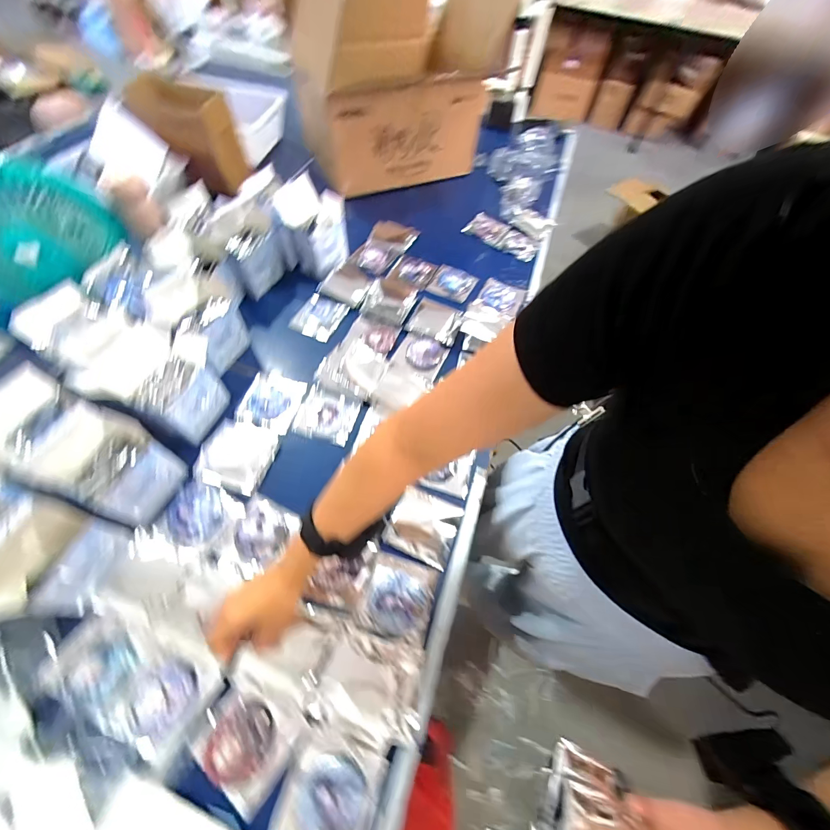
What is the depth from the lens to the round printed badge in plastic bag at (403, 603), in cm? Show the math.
Edge pixels: (408, 560), (384, 639)
True span across the view ≈ 11.2 cm
Span in pixels = sqrt((408 - 384)^2 + (639 - 560)^2) = 83 px
Focal length ≈ 350 px
Depth = focal length * true span / span in pixels = 350 * 11.2 / 83 = 47.2 cm
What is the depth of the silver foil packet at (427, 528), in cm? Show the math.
Edge pixels: (391, 514), (453, 542)
True span across the view ≈ 10.3 cm
Span in pixels = sqrt((453 - 391)^2 + (542 - 514)^2) = 68 px
Depth = focal length * true span / span in pixels = 350 * 10.3 / 68 = 53.0 cm
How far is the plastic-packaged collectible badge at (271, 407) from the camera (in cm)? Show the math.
Edge pixels: (279, 373), (254, 425)
True span across the view ≈ 10.3 cm
Span in pixels = sqrt((279 - 254)^2 + (425 - 373)^2) = 58 px
Depth = focal length * true span / span in pixels = 350 * 10.3 / 58 = 62.2 cm
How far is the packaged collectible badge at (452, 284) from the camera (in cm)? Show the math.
Edge pixels: (433, 275), (470, 294)
True span across the view ≈ 9.6 cm
Span in pixels = sqrt((470 - 433)^2 + (294 - 275)^2) = 42 px
Depth = focal length * true span / span in pixels = 350 * 9.6 / 42 = 80.0 cm
